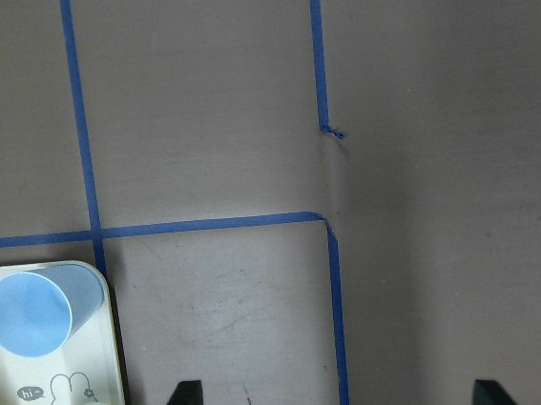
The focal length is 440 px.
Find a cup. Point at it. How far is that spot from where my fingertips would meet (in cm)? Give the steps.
Where the fingertips would meet: at (342, 389), depth ≈ 16.0 cm
Cup: at (48, 302), depth ≈ 45.0 cm
Ahead = object depth − fingertip depth = 45.0 − 16.0 = 29.0 cm
Right of the fingertips ≈ -27.7 cm
Down from the fingertips ≈ 1.6 cm
Total distance = √(ahead² + right² + down²) = √(29.0² + (-27.7)² + 1.6²) = 40.1 cm
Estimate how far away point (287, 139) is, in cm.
44.1
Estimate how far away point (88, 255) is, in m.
0.457
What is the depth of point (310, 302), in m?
0.462
